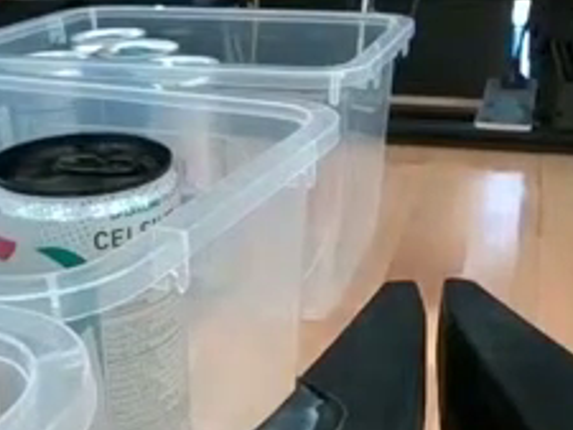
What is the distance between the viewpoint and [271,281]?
338mm

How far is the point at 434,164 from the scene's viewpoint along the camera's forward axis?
703 millimetres

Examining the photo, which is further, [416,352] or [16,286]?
[16,286]

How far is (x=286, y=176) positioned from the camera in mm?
298

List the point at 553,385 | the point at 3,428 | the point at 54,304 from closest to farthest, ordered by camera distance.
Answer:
the point at 553,385 < the point at 3,428 < the point at 54,304

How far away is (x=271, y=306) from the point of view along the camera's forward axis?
1.149 ft

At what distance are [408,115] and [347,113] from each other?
376mm

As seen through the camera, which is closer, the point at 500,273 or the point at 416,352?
the point at 416,352

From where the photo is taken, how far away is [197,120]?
37.1 centimetres

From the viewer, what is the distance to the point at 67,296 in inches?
8.05

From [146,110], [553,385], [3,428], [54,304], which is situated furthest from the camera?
[146,110]

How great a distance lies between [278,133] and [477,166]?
37.9 cm

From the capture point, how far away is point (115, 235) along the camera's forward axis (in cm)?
24.7

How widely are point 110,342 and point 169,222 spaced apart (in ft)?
0.123

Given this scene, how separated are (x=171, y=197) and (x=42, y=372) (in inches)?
3.99

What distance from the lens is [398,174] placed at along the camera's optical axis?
685 mm

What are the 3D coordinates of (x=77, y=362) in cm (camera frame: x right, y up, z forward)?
(-4.4, -3.1, 17.7)

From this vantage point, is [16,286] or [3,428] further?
[16,286]

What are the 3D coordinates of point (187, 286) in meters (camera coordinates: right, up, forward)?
(-0.030, -0.021, 0.252)

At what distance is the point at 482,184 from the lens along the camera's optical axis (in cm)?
65.4

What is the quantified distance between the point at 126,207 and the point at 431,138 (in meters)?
0.554

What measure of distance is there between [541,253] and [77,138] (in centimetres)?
35.2

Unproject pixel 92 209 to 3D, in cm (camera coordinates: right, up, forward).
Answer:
(-5.6, 0.2, 24.4)
